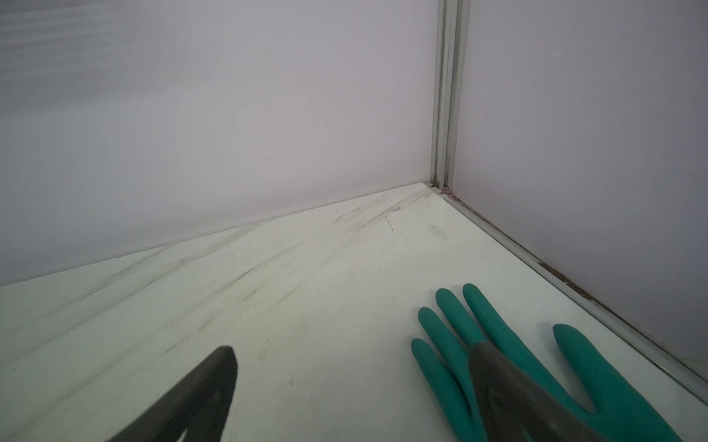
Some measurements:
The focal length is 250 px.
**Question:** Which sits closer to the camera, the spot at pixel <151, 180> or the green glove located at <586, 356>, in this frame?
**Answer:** green glove located at <586, 356>

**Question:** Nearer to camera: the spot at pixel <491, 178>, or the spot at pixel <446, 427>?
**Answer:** spot at pixel <446, 427>

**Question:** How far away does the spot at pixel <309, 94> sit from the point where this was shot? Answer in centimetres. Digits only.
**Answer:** 37.2

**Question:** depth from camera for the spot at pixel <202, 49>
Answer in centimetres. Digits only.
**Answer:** 31.1

